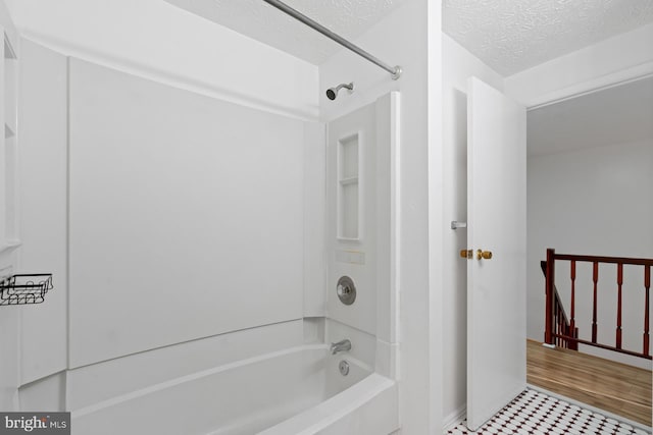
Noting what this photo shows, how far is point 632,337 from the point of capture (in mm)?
3797

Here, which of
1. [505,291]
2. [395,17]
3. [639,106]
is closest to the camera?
[395,17]

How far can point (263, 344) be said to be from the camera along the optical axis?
1.79 meters

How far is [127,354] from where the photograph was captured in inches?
52.7

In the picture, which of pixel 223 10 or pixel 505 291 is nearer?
pixel 223 10

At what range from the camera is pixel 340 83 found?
1.91 metres

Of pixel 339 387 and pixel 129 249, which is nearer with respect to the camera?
pixel 129 249

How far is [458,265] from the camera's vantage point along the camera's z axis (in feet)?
6.03

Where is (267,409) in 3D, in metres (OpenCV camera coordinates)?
(-0.33, 1.08, 1.69)

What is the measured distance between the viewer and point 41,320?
113 centimetres

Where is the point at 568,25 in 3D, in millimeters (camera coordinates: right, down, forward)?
(1328, -1051, 1643)

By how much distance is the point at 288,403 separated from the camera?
175 cm

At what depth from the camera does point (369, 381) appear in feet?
4.74

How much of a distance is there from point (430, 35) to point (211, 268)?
5.15 feet

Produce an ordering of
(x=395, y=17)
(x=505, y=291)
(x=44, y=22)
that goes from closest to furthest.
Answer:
(x=44, y=22) → (x=395, y=17) → (x=505, y=291)

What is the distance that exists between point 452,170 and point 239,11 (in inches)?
57.7

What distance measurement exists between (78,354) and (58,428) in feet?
0.82

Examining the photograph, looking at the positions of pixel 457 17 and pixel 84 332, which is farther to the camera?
pixel 457 17

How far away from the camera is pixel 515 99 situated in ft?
7.16

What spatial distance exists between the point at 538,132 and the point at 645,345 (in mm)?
2266

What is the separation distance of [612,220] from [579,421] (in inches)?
138

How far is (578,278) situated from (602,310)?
0.46 meters

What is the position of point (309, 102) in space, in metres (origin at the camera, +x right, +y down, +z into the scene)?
(-0.12, -0.79, 2.06)
